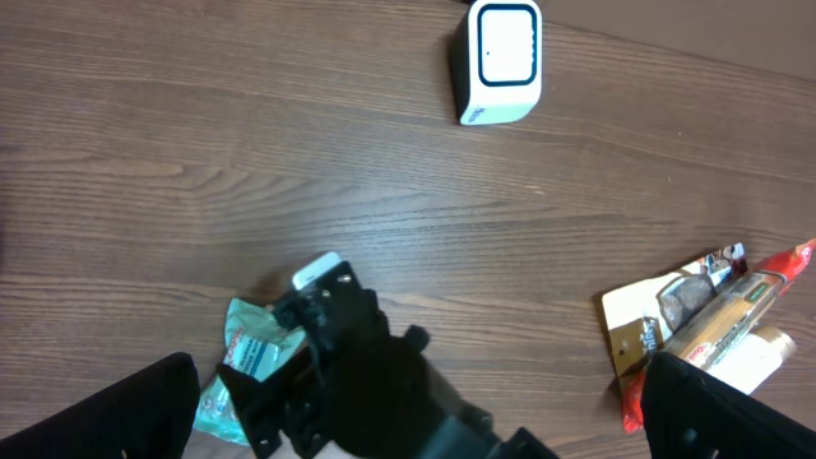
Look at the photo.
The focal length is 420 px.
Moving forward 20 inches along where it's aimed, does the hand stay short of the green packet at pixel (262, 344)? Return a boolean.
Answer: False
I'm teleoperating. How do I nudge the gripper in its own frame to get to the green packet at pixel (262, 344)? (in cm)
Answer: Go 15 centimeters left, 21 centimeters down and 25 centimeters forward.
